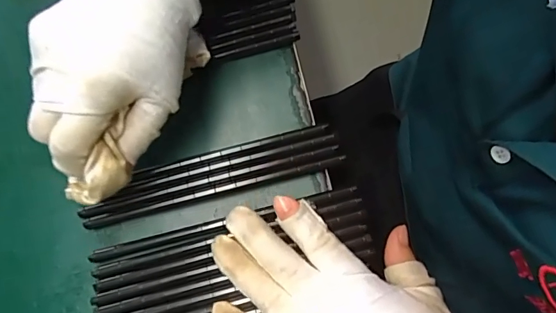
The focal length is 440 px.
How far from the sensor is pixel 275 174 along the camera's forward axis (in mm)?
286

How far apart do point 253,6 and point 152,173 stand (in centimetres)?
14.2

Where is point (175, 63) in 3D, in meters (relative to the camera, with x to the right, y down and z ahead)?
(-0.059, -0.053, 0.252)

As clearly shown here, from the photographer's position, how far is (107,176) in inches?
9.53

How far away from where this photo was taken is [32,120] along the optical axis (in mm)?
239

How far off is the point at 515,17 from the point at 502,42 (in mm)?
14

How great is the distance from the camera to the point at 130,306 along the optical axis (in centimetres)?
26.8

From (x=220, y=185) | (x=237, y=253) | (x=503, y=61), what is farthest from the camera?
(x=220, y=185)

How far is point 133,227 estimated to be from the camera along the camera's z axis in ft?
0.93

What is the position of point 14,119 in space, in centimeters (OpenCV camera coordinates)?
(-18.9, -2.6, 31.5)

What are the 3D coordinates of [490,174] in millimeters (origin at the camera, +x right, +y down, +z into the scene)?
(124, 10, 256)

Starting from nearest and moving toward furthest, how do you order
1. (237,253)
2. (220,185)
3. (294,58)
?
(237,253)
(220,185)
(294,58)

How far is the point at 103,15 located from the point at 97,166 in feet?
0.27

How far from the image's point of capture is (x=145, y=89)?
0.784ft

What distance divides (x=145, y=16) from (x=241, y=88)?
3.74 inches

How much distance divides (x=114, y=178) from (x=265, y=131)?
0.341 feet

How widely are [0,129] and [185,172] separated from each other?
0.464 feet

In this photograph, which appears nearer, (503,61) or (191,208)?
(503,61)

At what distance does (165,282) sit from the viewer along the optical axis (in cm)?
27.0

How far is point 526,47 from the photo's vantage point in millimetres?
213

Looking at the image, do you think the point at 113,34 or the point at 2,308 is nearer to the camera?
the point at 113,34

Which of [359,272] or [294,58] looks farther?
[294,58]

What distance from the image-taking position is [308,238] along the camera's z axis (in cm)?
25.5
